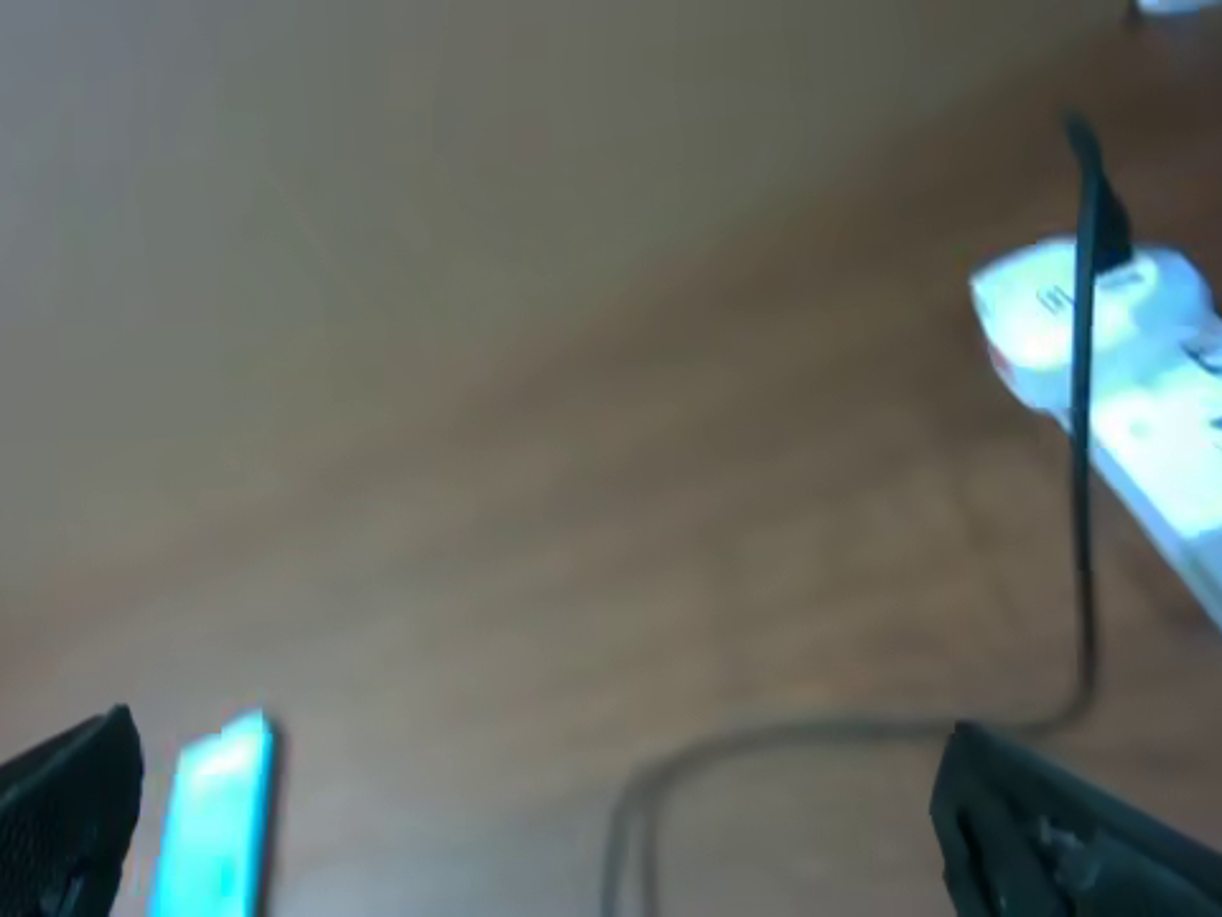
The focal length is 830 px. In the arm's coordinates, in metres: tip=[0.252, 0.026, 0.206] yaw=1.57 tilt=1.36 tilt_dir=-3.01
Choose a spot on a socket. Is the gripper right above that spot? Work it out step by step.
Socket: pixel (1195, 383)
Going straight down, the gripper lands: below the image
Offset right in the image ≈ 0.165 m
Offset up in the image ≈ 0.200 m
Image right, in the arm's axes = (cos(yaw), sin(yaw)) = (cos(1.57), sin(1.57)) = (0.001, 1.000)
Image up, in the arm's axes = (-sin(yaw), cos(yaw)) = (-1.000, 0.001)
Move = offset right × image right + offset up × image up = 0.165 × (0.001, 1.000) + 0.200 × (-1.000, 0.001) = (-0.200, 0.165) m
Target = tip + move = (0.252, 0.026) + (-0.200, 0.165) = (0.052, 0.191) m
Distance to move = √((-0.200)² + 0.165²) = 0.259 m
Lined up (within 0.02 m)? 0.259 ≥ 0.02, so no
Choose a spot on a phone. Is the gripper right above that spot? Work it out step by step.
Phone: pixel (217, 803)
Going straight down, the gripper lands: below the image
Offset right in the image ≈ -0.322 m
Offset up in the image ≈ 0.176 m
Image right, in the arm's axes = (cos(yaw), sin(yaw)) = (cos(1.57), sin(1.57)) = (0.001, 1.000)
Image up, in the arm's axes = (-sin(yaw), cos(yaw)) = (-1.000, 0.001)
Move = offset right × image right + offset up × image up = -0.322 × (0.001, 1.000) + 0.176 × (-1.000, 0.001) = (-0.176, -0.322) m
Target = tip + move = (0.252, 0.026) + (-0.176, -0.322) = (0.076, -0.296) m
Distance to move = √((-0.176)² + (-0.322)²) = 0.367 m
Lined up (within 0.02 m)? 0.367 ≥ 0.02, so no
